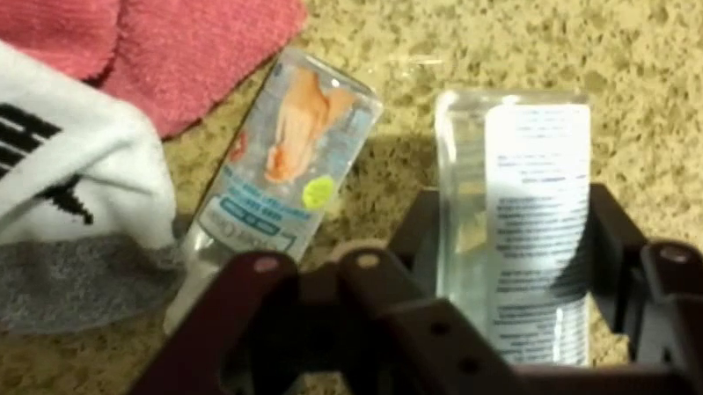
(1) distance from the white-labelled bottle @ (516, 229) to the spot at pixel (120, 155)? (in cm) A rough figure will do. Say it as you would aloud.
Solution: eleven centimetres
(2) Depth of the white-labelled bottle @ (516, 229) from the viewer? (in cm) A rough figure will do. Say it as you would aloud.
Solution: fifteen centimetres
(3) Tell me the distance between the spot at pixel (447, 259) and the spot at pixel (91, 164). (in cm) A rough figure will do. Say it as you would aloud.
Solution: ten centimetres
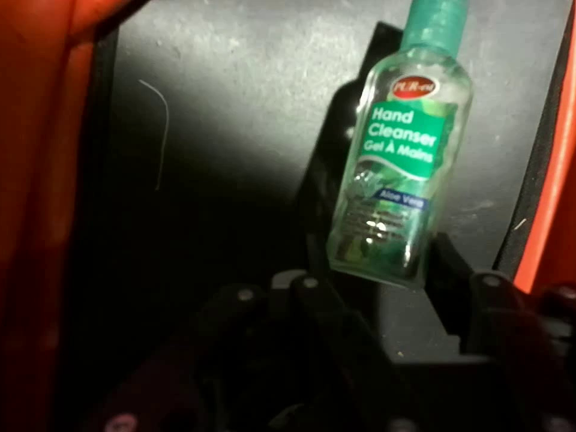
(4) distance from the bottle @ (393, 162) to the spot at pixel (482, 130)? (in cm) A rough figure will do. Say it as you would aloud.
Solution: ten centimetres
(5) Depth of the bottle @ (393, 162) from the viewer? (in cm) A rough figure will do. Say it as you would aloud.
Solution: fifteen centimetres
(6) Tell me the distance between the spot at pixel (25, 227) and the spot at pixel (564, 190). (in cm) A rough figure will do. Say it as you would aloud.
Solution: twenty-six centimetres
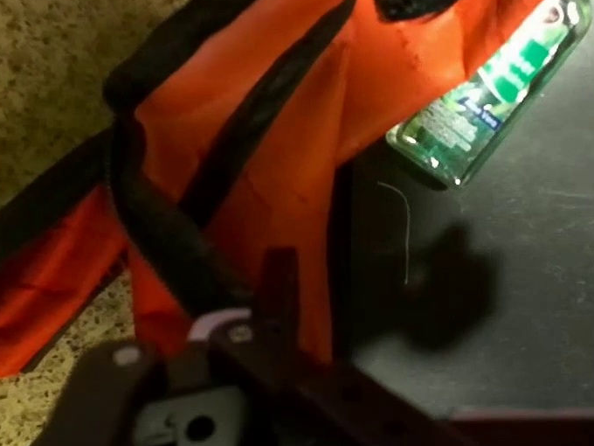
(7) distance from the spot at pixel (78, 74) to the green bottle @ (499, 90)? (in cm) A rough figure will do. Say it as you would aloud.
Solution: sixteen centimetres
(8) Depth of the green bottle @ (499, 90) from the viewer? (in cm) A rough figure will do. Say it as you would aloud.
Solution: twenty-three centimetres
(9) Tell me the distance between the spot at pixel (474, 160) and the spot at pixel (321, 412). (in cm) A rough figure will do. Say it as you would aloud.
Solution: seventeen centimetres
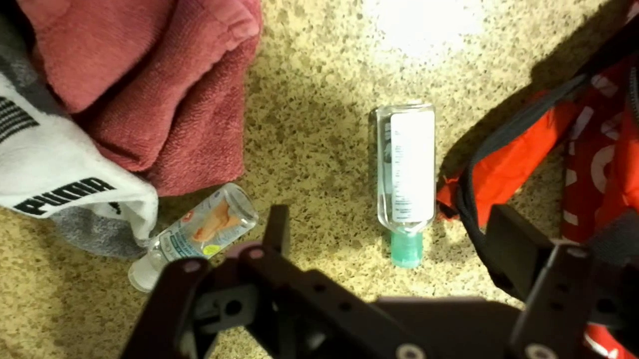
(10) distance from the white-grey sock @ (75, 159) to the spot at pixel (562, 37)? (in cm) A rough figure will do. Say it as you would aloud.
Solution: thirty-one centimetres
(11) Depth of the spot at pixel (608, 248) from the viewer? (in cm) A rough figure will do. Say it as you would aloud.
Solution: nineteen centimetres
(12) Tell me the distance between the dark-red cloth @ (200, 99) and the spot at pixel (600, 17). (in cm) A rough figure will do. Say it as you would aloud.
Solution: twenty-six centimetres
